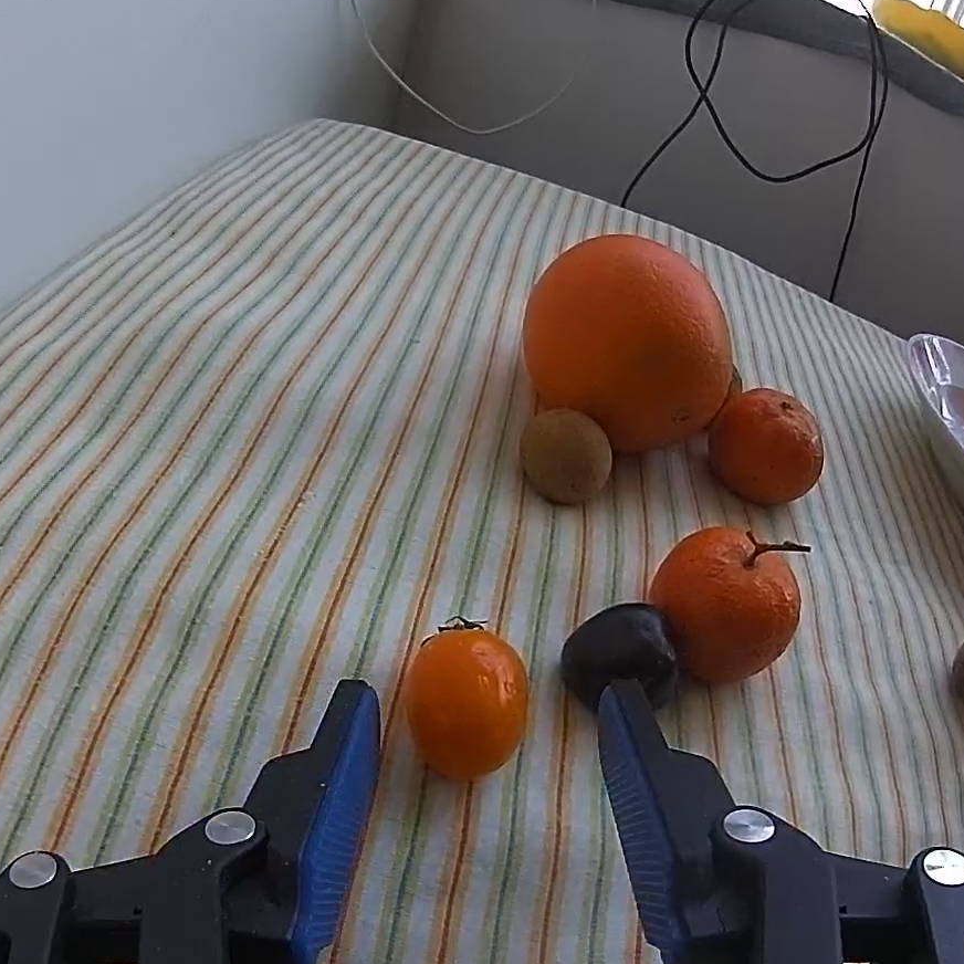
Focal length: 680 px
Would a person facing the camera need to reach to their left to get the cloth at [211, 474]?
no
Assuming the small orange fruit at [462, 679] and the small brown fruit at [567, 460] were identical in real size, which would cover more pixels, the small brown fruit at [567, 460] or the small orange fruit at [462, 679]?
the small orange fruit
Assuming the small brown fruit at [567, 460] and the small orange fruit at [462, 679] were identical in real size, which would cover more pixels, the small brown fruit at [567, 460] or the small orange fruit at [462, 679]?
the small orange fruit
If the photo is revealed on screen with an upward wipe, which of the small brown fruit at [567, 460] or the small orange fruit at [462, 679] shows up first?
the small orange fruit
